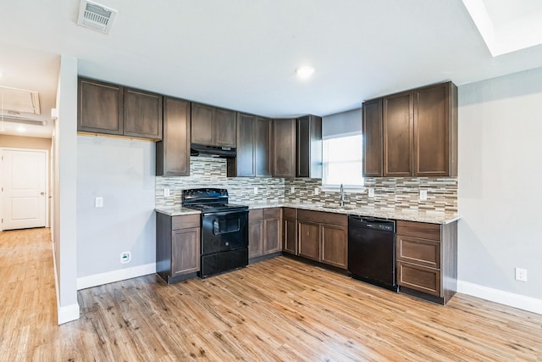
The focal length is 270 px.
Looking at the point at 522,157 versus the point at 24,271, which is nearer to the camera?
the point at 522,157

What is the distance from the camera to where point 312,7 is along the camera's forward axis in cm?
174

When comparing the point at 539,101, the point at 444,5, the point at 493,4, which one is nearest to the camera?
the point at 444,5

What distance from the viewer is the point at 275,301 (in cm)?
289

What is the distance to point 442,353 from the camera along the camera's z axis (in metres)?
2.01

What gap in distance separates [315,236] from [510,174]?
7.75 feet

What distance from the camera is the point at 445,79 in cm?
291

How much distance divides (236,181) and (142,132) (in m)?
1.77

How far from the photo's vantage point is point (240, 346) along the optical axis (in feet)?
6.93

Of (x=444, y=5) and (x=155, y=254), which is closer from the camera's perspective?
(x=444, y=5)

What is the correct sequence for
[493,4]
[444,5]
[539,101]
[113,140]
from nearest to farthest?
[444,5]
[493,4]
[539,101]
[113,140]

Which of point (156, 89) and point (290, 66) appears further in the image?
point (156, 89)

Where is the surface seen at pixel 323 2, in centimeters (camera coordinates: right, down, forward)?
(33, -112, 169)

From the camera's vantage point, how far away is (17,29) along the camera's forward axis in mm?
2021

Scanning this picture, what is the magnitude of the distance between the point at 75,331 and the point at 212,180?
2.53 meters

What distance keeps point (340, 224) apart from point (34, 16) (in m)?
3.59

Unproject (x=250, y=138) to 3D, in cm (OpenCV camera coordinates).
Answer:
(-35, -71, 448)

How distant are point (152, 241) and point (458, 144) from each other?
4.08m

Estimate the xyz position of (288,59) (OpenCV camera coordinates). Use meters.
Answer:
(0.16, -1.12, 2.49)

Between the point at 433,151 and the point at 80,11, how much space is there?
345 cm

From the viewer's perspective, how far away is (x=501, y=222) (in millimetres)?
2842

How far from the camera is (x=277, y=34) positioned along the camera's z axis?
2059 millimetres

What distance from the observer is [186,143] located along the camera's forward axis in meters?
3.69
